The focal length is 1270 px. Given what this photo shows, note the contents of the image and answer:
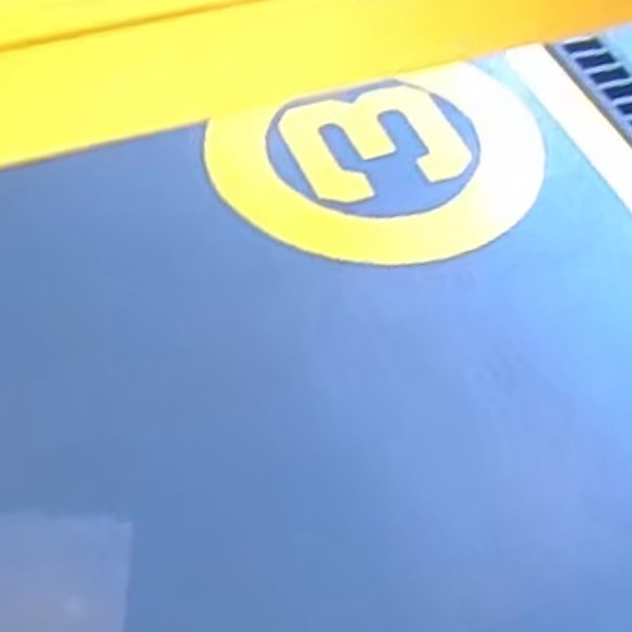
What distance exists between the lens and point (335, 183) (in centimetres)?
226.7

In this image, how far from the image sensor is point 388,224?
7.230 ft

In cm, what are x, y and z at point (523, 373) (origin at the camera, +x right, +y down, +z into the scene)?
(32.8, 9.0, 200.2)

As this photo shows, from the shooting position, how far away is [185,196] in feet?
6.993

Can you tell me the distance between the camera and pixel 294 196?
225.4cm

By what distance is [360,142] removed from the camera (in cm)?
231.2

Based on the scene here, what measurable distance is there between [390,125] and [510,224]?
31.6cm

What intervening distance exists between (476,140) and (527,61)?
0.269 metres

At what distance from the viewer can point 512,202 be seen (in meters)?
2.229

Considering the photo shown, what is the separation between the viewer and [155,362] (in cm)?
198.5

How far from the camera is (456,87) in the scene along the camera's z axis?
2.405 m

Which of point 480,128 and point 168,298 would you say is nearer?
point 168,298

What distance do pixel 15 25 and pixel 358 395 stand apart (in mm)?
1385

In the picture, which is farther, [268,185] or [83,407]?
[268,185]

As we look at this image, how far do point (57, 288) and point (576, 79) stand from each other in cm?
111.3

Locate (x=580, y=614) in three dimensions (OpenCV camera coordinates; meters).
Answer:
(0.355, 0.398, 1.723)

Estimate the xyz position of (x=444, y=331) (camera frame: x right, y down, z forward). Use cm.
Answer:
(21.1, 2.6, 207.9)

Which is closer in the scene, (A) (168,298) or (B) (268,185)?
(A) (168,298)

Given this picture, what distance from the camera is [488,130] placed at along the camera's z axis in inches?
91.83

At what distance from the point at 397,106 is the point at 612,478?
861 mm

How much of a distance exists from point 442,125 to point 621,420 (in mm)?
697
